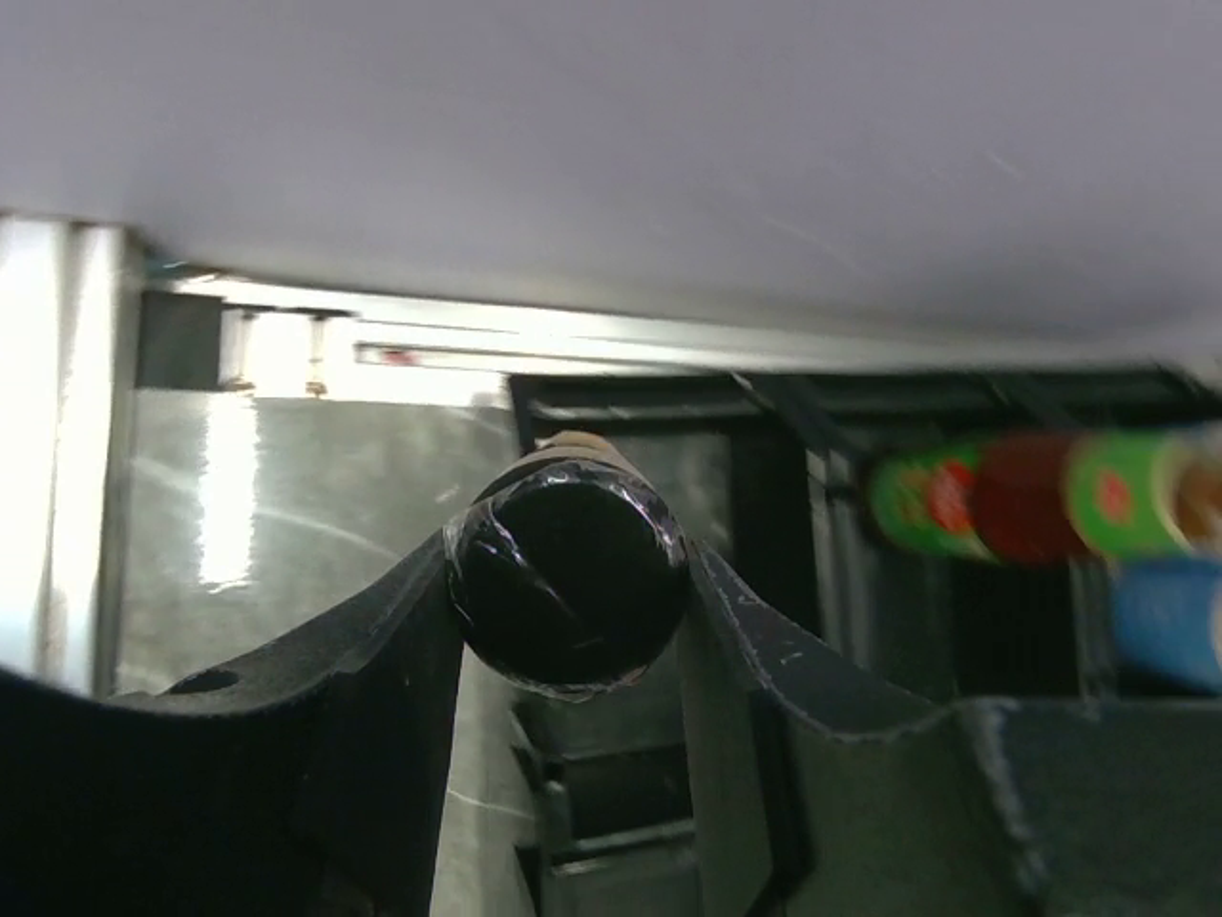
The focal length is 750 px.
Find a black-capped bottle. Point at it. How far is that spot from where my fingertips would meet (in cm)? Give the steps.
Where the fingertips would meet: at (578, 552), depth ≈ 14.9 cm
Black-capped bottle: at (568, 597), depth ≈ 12.7 cm
Forward = object depth - fingertip depth = 12.7 - 14.9 = -2.2 cm
Right of the fingertips ≈ -0.1 cm
Down from the fingertips ≈ 0.5 cm
Total distance = sqrt(forward^2 + right^2 + down^2) = sqrt((-2.2)^2 + (-0.1)^2 + 0.5^2) = 2.3 cm
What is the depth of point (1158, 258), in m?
0.28
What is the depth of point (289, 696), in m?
0.07
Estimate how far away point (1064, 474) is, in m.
0.26
